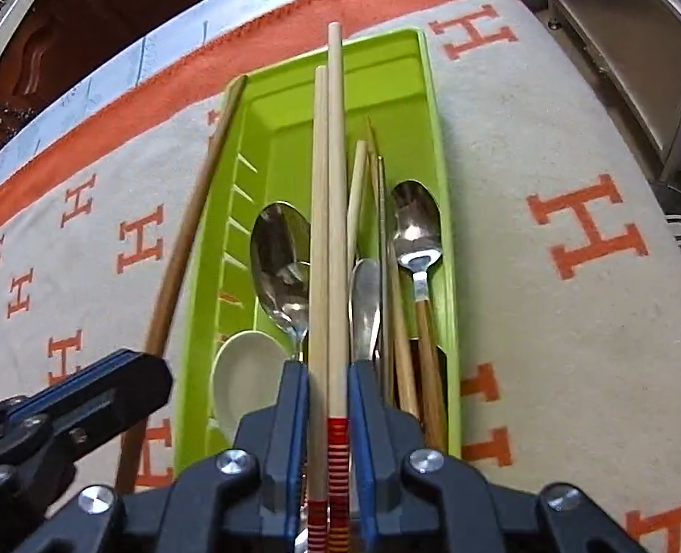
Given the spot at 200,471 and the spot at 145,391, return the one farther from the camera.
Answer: the spot at 145,391
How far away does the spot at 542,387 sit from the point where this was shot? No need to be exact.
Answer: ~170 millimetres
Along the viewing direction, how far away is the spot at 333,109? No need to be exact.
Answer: ~149 millimetres
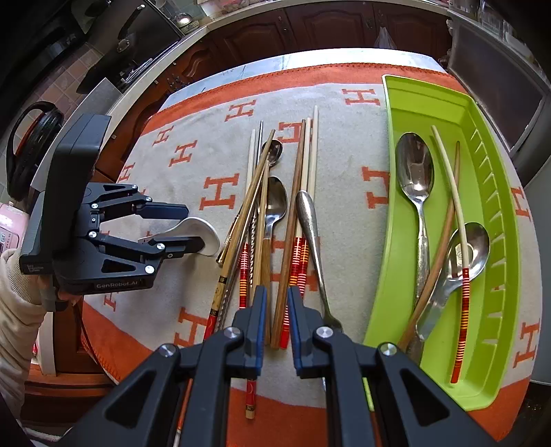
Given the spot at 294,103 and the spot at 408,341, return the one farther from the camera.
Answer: the spot at 294,103
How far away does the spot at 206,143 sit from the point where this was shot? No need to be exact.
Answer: ~267 millimetres
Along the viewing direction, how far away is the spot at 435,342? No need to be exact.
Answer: ~111 millimetres
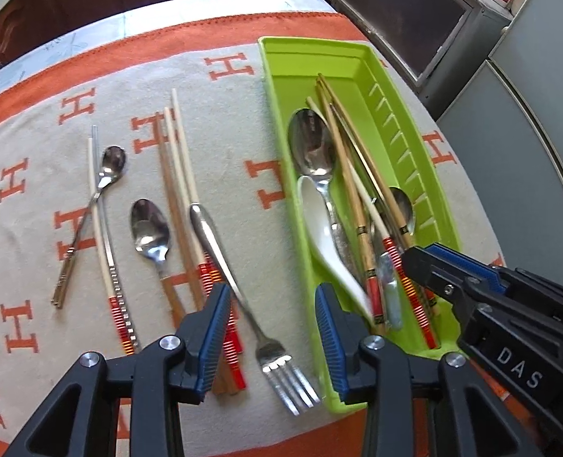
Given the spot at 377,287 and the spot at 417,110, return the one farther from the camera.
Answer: the spot at 417,110
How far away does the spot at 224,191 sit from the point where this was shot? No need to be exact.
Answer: ~210 millimetres
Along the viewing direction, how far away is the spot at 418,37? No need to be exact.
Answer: ~552 millimetres
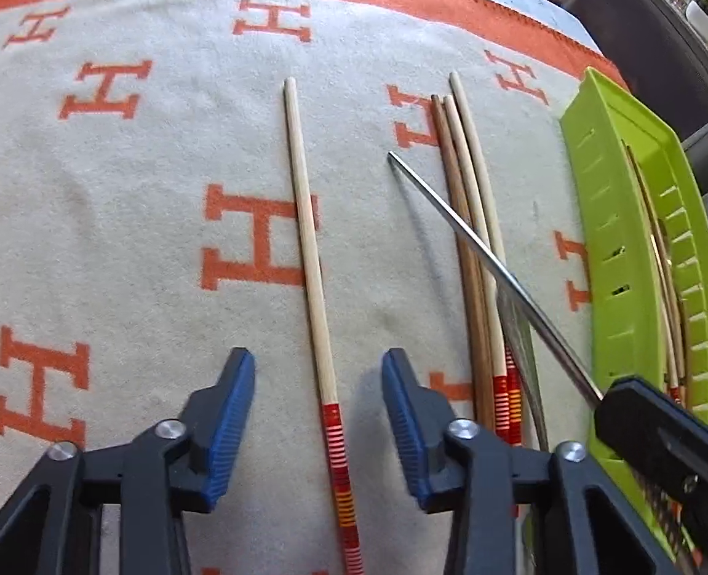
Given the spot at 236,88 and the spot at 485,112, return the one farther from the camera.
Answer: the spot at 485,112
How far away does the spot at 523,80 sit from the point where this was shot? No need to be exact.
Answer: ~226 millimetres
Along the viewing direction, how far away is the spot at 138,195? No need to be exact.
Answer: ~133 millimetres
